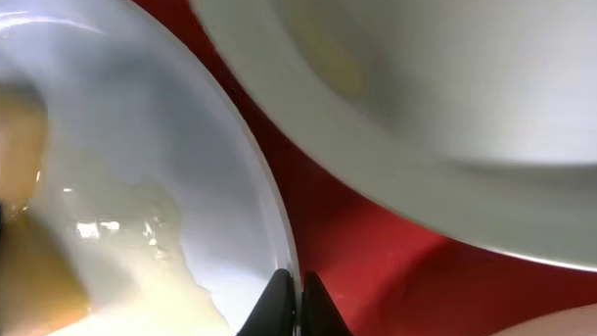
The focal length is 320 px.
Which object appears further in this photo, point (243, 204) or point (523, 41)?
point (243, 204)

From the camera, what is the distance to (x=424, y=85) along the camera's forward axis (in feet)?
0.279

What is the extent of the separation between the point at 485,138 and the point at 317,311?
0.061 meters

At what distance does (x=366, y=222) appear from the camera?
0.097 m

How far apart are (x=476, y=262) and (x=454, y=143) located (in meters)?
0.036

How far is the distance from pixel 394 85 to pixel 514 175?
0.128 feet

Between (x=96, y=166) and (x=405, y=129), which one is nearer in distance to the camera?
(x=405, y=129)

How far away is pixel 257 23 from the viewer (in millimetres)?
85

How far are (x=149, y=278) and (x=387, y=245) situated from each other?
0.274 feet

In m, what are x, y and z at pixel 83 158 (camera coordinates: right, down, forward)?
(-0.075, -0.003, 0.109)

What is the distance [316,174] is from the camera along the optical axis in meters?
0.096

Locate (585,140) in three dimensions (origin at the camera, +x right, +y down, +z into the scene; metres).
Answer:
(0.070, -0.007, 0.078)

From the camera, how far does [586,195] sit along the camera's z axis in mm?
78

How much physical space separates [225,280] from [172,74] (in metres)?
0.069

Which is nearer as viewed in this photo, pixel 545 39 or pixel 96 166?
pixel 545 39

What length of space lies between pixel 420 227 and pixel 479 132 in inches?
1.22

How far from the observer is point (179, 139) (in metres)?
0.100

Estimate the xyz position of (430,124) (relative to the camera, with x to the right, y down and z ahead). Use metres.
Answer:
(0.036, -0.012, 0.086)

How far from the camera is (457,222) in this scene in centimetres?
8.1

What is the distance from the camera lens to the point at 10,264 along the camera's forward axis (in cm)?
11.3

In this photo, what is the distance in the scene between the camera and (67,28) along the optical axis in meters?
0.100
